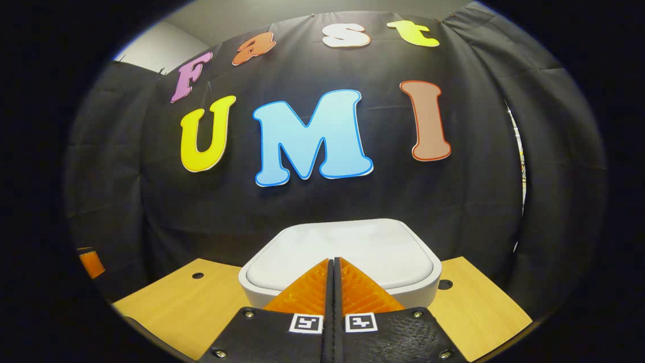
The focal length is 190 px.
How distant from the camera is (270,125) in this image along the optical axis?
504 mm

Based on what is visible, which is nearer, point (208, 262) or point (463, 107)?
point (463, 107)

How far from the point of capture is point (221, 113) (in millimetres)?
524

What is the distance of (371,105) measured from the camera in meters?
0.462

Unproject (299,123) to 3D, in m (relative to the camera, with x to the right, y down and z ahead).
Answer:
(-0.068, -0.186, 0.487)

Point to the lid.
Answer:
(361, 246)

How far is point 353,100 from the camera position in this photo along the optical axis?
0.463 metres

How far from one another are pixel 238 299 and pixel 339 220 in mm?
409

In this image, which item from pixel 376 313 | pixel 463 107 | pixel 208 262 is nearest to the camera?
pixel 376 313

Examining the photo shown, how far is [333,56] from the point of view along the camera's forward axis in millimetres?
480

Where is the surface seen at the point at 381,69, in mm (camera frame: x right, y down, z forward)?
(180, -411, 455)

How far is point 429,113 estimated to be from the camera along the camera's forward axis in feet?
1.464

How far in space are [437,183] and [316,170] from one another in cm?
37.3

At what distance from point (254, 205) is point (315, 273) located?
46.9 cm

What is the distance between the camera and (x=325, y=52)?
1.592 ft

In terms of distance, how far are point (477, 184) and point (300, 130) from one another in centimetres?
60.6

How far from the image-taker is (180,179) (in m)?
0.565
